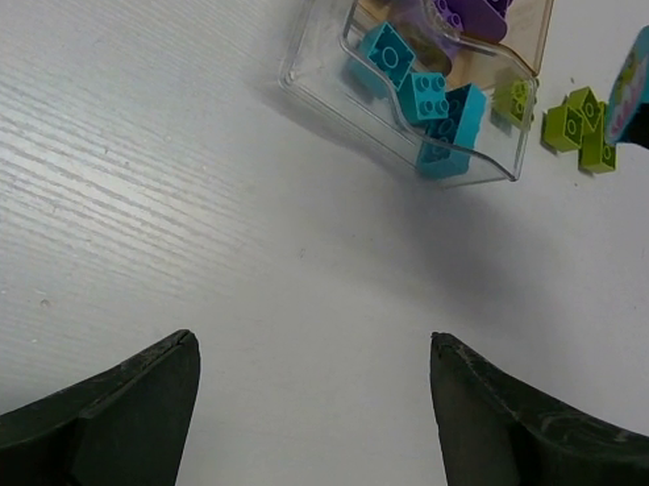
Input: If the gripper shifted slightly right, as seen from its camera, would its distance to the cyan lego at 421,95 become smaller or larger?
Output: smaller
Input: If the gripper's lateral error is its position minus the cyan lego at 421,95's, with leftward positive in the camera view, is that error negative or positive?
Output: positive
